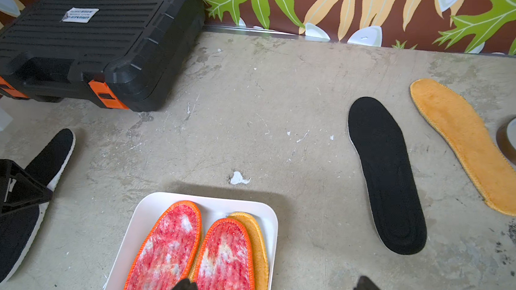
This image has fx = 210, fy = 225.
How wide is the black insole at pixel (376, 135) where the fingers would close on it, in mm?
Approximately 67 mm

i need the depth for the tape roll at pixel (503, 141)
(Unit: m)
Approximately 0.301 m

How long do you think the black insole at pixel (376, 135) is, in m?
Approximately 0.238 m

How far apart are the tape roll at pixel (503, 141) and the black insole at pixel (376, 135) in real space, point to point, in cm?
Approximately 18.0 cm

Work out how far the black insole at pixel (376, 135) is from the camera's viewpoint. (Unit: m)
Approximately 0.323 m

